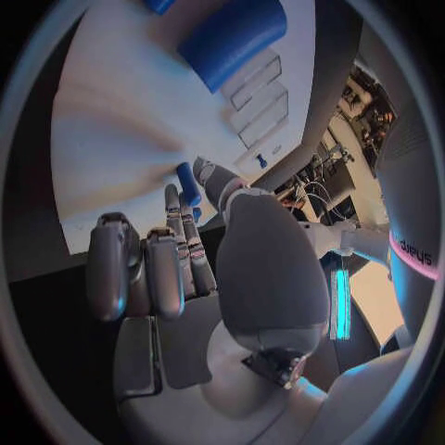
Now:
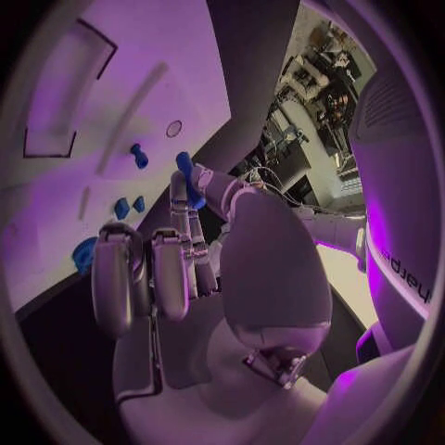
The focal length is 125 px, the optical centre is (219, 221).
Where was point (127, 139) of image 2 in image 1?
[259, 148]
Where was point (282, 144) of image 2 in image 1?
[328, 162]
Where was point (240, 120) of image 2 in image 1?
[304, 144]
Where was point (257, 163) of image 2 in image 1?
[305, 178]
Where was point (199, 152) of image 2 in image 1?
[276, 164]
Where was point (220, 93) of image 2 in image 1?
[300, 129]
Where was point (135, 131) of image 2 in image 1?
[264, 145]
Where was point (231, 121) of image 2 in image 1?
[299, 145]
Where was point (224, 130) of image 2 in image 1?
[294, 151]
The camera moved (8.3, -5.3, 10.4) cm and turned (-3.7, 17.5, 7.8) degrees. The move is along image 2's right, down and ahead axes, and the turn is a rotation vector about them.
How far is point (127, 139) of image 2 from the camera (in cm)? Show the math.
In image 1: (259, 148)
Lens distortion: too large to triangulate
Estimated depth ≈ 9.3 cm
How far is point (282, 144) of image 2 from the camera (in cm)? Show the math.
In image 1: (328, 162)
Lens distortion: too large to triangulate
Estimated depth ≈ 127.0 cm
